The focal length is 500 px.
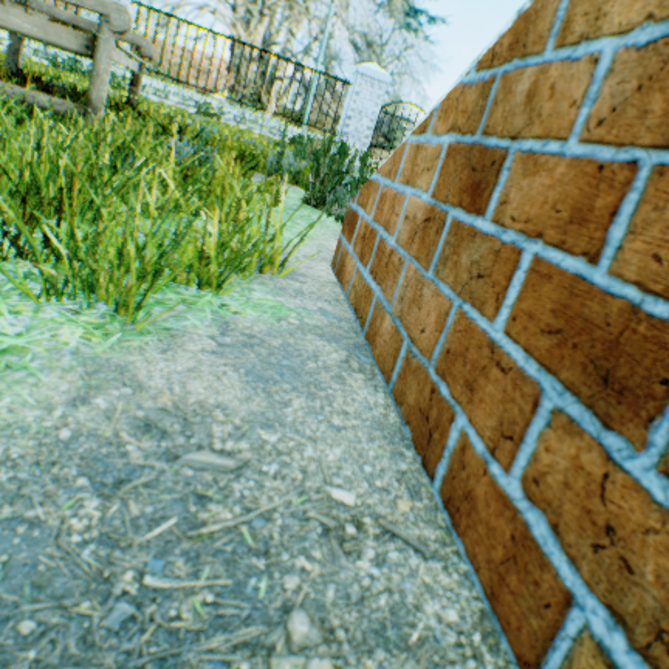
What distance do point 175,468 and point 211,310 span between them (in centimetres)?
53

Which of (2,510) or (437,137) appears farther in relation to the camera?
(437,137)

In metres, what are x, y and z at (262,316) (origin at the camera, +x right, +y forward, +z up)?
(-0.16, 1.15, 0.05)

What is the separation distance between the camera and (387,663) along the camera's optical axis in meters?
0.46

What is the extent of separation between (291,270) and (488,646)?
117 centimetres

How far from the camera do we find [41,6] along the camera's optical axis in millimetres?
3694

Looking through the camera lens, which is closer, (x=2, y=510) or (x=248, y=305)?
(x=2, y=510)

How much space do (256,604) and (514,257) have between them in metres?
0.46

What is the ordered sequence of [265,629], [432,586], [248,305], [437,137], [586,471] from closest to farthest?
[586,471]
[265,629]
[432,586]
[437,137]
[248,305]

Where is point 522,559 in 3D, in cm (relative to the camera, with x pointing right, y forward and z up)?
(18, 48, -22)

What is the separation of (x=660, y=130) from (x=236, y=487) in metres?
0.58

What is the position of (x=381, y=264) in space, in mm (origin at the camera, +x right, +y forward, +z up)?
(115, 1144, 168)

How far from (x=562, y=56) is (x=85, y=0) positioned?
9.04ft

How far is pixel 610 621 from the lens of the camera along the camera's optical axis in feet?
1.22

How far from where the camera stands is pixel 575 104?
20.6 inches

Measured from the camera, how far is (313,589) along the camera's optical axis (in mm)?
513

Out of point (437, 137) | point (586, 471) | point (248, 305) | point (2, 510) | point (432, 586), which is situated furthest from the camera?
point (248, 305)

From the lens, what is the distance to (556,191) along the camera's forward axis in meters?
0.53

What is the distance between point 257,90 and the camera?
60.1 m

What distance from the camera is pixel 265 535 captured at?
0.56m

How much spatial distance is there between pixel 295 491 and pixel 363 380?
0.38m

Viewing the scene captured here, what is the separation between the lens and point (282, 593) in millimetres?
500

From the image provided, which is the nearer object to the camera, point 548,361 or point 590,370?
point 590,370
